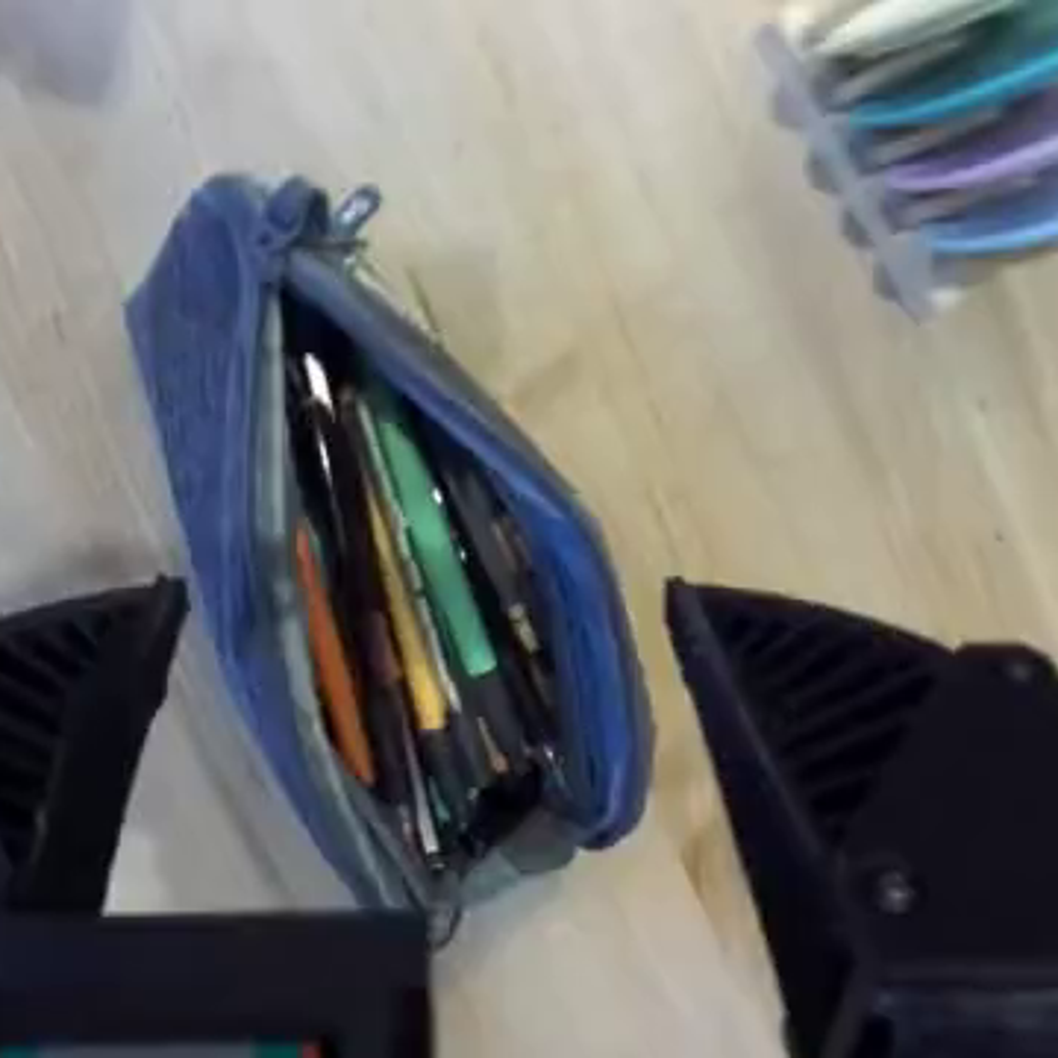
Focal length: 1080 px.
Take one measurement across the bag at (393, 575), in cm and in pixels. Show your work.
Actual size ~ 23.5 cm
Edge pixels: (191, 198), (551, 869)
Size in the image = sqrt((551 - 191)**2 + (869 - 198)**2) = 761 px
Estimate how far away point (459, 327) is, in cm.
37.6
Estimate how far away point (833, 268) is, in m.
0.41
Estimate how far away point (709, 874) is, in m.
0.40
